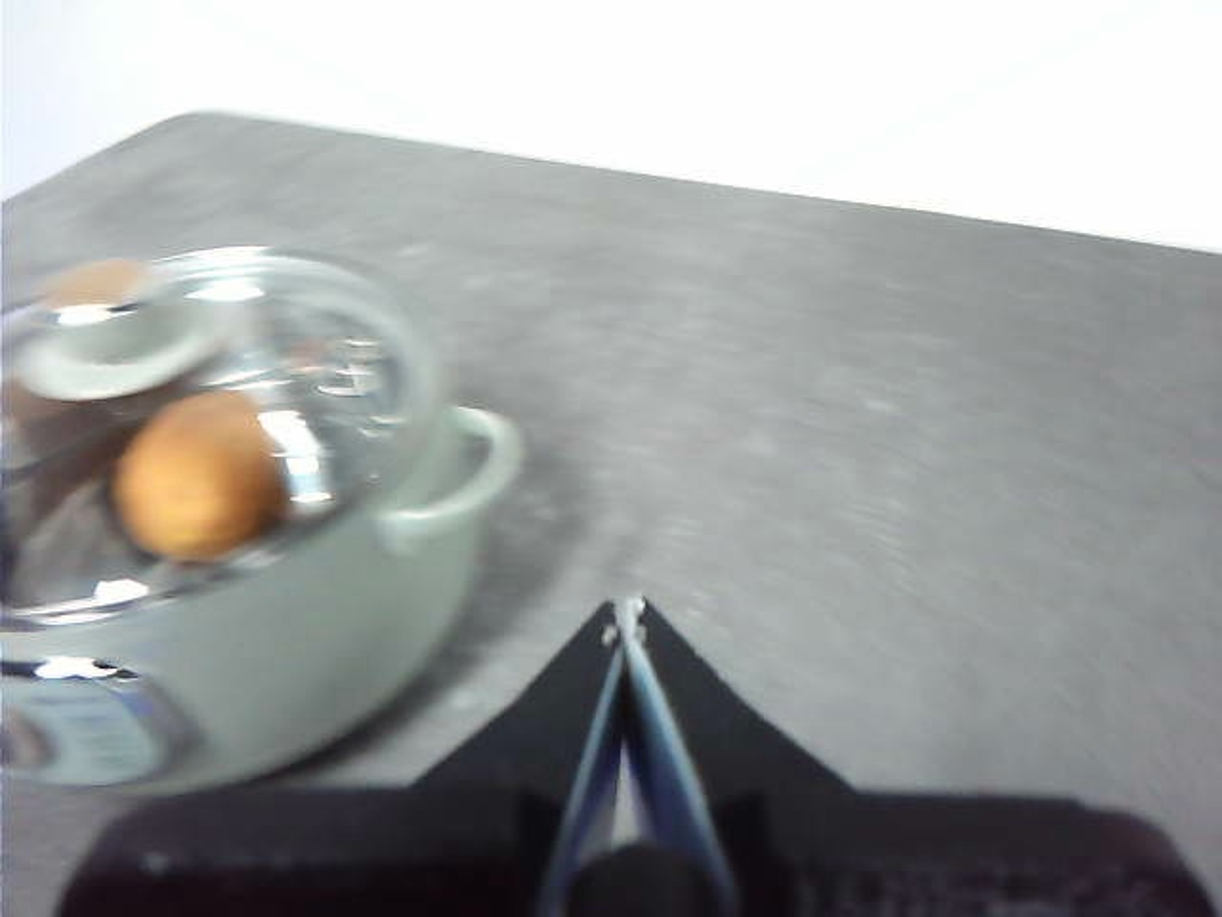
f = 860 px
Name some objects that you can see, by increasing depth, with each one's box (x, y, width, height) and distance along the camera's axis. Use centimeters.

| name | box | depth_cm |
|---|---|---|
| orange round fruit | [113, 392, 173, 170] | 38.2 |
| glass pot lid | [0, 248, 439, 379] | 39.3 |

